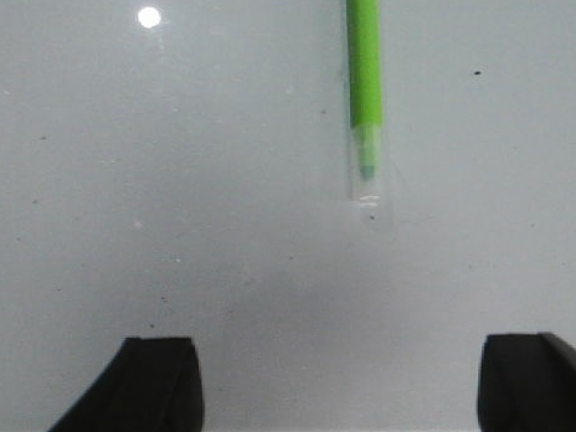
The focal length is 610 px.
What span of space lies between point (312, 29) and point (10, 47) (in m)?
0.156

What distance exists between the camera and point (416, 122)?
0.311 metres

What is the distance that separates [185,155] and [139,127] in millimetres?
28

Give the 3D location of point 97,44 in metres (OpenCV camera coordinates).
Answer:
(-0.098, -0.089, 0.326)

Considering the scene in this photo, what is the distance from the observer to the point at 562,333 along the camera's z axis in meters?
0.285

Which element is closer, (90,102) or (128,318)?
(128,318)

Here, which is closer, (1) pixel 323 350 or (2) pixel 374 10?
(1) pixel 323 350

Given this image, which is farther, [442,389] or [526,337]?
[442,389]

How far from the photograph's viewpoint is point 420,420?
279 mm

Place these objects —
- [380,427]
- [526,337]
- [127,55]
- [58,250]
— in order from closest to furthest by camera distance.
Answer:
1. [526,337]
2. [380,427]
3. [58,250]
4. [127,55]

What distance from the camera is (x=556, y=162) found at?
30.4cm

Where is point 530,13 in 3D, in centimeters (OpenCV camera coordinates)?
(13.0, -10.9, 32.3)

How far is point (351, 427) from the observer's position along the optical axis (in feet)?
0.918

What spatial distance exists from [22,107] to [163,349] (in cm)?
25.2

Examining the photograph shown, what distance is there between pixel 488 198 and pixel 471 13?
0.103 meters

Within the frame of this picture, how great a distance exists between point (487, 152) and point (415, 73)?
0.056m

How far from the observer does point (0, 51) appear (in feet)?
1.072

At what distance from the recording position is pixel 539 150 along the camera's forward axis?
0.305m

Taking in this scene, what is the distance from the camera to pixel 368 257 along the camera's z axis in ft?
0.972

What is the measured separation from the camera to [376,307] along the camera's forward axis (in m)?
0.291

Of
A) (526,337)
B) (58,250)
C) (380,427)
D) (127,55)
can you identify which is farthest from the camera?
(127,55)

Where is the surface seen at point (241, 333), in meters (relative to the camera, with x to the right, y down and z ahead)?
(-0.022, 0.055, 0.291)

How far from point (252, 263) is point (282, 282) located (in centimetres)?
1.7
